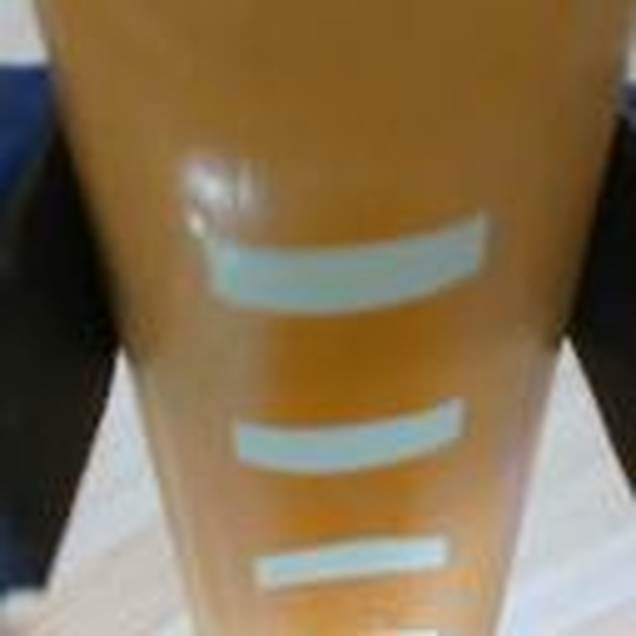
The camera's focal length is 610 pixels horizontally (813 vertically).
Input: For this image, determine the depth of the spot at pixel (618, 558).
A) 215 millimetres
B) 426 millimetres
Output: A
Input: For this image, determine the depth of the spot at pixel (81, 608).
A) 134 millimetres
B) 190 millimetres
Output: B
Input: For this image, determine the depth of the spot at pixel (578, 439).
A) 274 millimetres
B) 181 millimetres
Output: B
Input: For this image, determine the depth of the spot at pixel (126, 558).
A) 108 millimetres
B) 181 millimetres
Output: B
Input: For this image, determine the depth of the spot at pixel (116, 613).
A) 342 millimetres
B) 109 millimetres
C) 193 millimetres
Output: C
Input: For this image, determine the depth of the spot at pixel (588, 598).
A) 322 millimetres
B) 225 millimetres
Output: B
